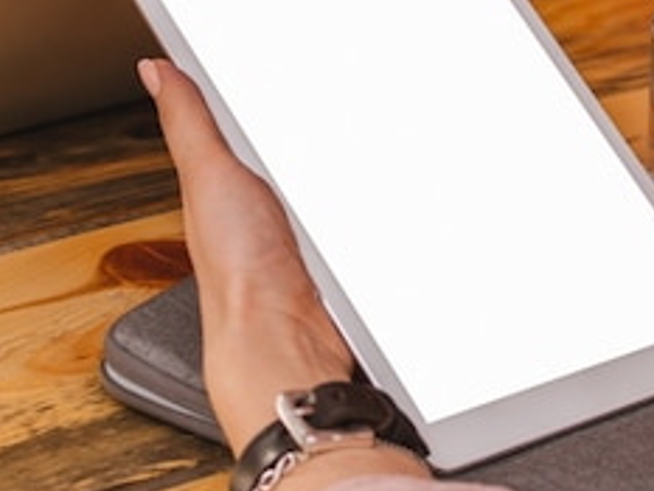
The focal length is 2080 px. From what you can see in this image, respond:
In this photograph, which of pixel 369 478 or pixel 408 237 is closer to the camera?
pixel 369 478

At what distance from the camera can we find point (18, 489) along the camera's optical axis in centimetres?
87

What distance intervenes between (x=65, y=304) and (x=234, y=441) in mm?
204

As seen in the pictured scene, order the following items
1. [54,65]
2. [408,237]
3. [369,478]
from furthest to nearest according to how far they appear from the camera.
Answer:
[54,65] → [408,237] → [369,478]

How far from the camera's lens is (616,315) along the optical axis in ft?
3.13

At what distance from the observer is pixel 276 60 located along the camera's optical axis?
3.20ft

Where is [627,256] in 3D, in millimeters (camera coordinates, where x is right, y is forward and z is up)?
(141, 976, -5)

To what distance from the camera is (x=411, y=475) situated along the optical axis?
81 centimetres

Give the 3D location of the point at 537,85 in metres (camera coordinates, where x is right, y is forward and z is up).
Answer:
(0.10, 1.03, 0.08)

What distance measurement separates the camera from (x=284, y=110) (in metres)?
0.96

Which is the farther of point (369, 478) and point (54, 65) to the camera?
point (54, 65)

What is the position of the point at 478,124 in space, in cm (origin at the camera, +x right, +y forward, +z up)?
(7, 100, 6)

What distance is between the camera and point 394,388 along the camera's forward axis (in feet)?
2.91

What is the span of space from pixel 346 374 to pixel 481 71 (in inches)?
8.7

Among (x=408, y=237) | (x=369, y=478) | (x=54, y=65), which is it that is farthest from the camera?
(x=54, y=65)

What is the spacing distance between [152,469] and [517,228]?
21cm

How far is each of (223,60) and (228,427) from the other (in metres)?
0.20

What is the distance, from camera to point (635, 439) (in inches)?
35.4

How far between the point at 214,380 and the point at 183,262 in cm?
20

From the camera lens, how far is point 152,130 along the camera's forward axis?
1195 mm

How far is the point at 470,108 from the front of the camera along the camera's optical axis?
1004 mm

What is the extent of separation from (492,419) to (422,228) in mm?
103

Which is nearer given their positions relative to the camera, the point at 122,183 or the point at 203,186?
the point at 203,186
